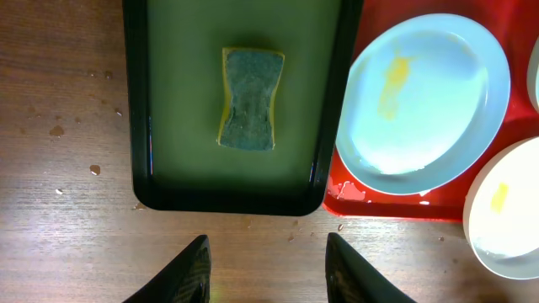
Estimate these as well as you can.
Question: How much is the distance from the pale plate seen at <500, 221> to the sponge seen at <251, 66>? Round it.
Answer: 38 cm

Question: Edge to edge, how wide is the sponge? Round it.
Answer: 5 cm

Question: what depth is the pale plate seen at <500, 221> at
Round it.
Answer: 36 cm

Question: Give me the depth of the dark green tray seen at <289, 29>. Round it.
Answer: 26 cm

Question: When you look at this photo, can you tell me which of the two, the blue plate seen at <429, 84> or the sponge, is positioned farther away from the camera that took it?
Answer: the blue plate

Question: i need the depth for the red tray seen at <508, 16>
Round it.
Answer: 27 cm

